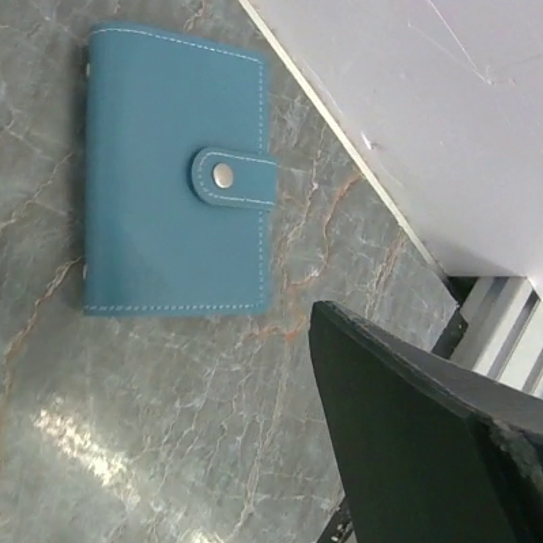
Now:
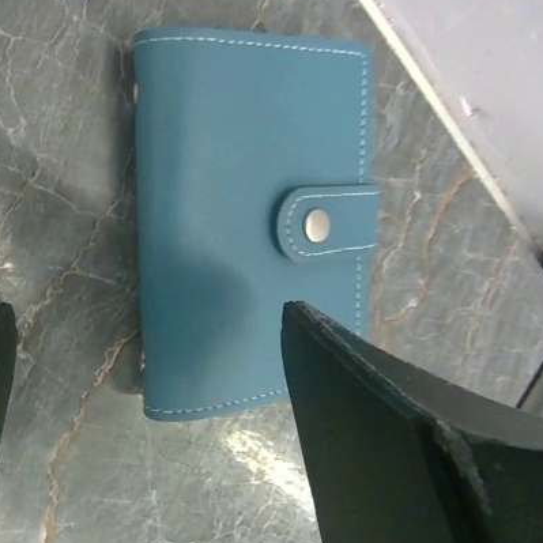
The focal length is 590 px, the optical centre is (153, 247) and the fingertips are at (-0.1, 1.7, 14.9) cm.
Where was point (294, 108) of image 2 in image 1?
[206, 90]
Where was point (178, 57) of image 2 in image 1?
[123, 44]
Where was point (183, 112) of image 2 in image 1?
[122, 82]
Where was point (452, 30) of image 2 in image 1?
[346, 74]
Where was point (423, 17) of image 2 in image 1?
[324, 62]
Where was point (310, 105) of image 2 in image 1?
[219, 90]
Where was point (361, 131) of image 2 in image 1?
[259, 116]
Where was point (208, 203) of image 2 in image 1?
[140, 150]
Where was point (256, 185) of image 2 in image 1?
[177, 141]
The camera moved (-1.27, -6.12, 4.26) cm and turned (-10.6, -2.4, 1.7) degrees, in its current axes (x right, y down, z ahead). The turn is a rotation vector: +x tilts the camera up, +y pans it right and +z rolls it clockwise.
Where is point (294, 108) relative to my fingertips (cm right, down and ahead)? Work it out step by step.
Match in image 1: (206, 90)
Lens distortion: small
Corrected for the turn = (206, 90) rotated by (10.6, 2.4, -1.7) degrees = (229, -38)
Shift in y = -38 - 108 = -146 px
Pixels from centre = -38 - 247 = -285 px
Depth = (focal length · move down - pixels from centre · move ahead) / shift = (590 · (-6.12) - (-285) · 4.26) / (-146) = (-3610.8 - (-1214.1)) / (-146) = -2396.7 / (-146) = 16.4 cm
Right of the camera = (x - centre x) · depth / focal length = (294 - 153) · 16.4 / 590 = 3.9 cm
Down from the camera = (y - centre y) · depth / focal length = (108 - 247) · 16.4 / 590 = -3.9 cm
From the fingertips = (right, down, depth) - fingertips = (3.9, -3.9, 16.4) - (-0.1, 1.7, 14.9) = (4.0, -5.6, 1.5) cm
Between the fingers? no
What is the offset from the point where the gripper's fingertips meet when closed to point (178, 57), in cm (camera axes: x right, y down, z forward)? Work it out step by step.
Match in image 1: (123, 44)
Lens distortion: small
Corrected for the turn = (123, 44) rotated by (10.6, 2.4, -1.7) degrees = (138, -87)
Shift in y = -87 - 57 = -144 px
Pixels from centre = -87 - 247 = -334 px
Depth = (focal length · move down - pixels from centre · move ahead) / shift = (590 · (-6.12) - (-334) · 4.26) / (-144) = (-3610.8 - (-1422.84)) / (-144) = -2187.96 / (-144) = 15.2 cm
Right of the camera = (x - centre x) · depth / focal length = (178 - 153) · 15.2 / 590 = 0.6 cm
Down from the camera = (y - centre y) · depth / focal length = (57 - 247) · 15.2 / 590 = -4.9 cm
From the fingertips = (right, down, depth) - fingertips = (0.6, -4.9, 15.2) - (-0.1, 1.7, 14.9) = (0.7, -6.6, 0.3) cm
Between the fingers? no
